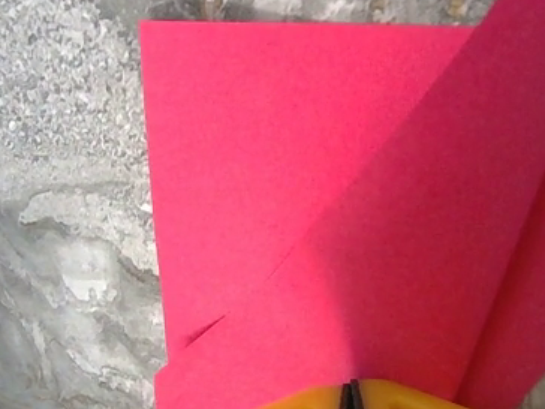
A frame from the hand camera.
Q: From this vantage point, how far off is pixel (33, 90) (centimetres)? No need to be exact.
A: 14 centimetres
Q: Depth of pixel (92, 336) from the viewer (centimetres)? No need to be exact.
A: 15 centimetres
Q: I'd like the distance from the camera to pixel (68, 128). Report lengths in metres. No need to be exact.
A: 0.13 metres
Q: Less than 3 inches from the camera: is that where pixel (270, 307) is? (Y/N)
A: N
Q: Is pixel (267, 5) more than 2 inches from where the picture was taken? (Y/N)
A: Y
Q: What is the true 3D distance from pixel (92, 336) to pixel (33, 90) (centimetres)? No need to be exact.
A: 6 centimetres
